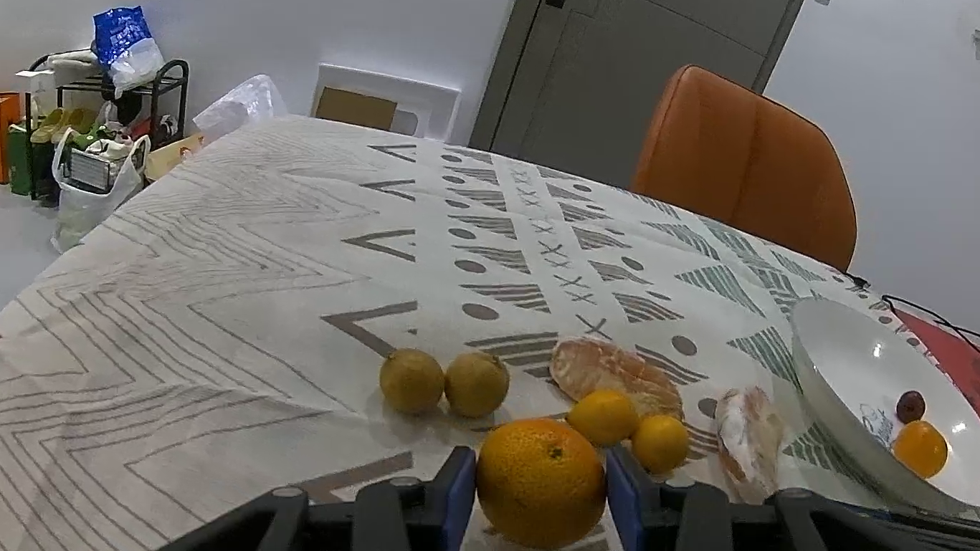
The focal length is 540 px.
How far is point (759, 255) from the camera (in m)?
0.53
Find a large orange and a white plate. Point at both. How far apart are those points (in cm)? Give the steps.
Large orange: pixel (539, 473), depth ~ 13.4 cm
White plate: pixel (854, 366), depth ~ 36.4 cm
Gap across the image ~ 24.1 cm
Depth gap = 36.4 - 13.4 = 23.0 cm
Distance = sqrt(gap across the image**2 + depth gap**2) = sqrt(24.1**2 + 23.0**2) = 33.3 cm
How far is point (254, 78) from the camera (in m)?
1.26
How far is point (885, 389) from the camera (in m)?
0.36
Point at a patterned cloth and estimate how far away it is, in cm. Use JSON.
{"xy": [192, 362], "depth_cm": 17.8}
